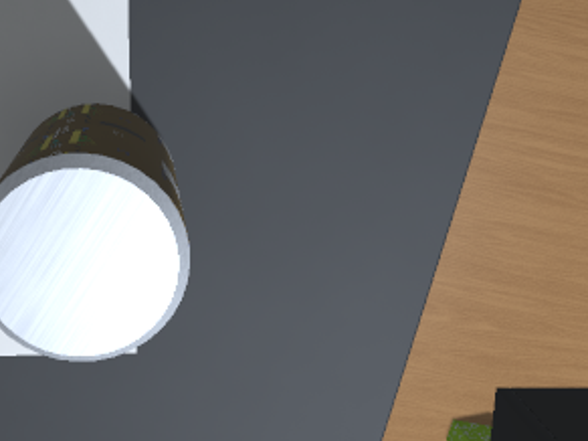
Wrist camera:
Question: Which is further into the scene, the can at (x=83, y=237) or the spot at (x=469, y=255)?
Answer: the spot at (x=469, y=255)

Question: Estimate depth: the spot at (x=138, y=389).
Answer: 0.383 m

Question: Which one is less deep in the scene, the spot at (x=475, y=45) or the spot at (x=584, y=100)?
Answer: the spot at (x=475, y=45)

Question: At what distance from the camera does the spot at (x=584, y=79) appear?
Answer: 1.415 m

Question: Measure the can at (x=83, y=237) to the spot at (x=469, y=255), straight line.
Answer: 1.294 m

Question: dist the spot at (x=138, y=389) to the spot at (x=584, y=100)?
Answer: 1.226 m

